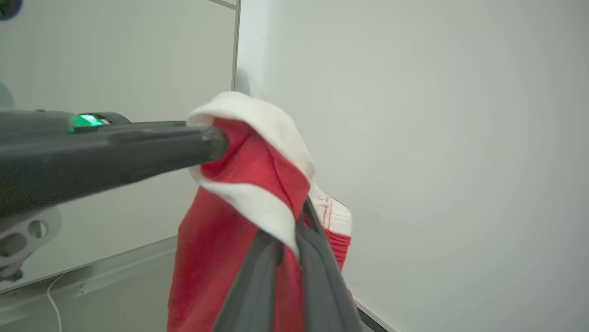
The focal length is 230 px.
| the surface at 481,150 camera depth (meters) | 0.45 |
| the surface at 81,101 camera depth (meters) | 0.45 |
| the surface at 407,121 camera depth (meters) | 0.56 |
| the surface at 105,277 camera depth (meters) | 0.70 |
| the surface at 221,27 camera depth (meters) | 0.61 |
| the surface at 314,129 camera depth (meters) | 0.81 |
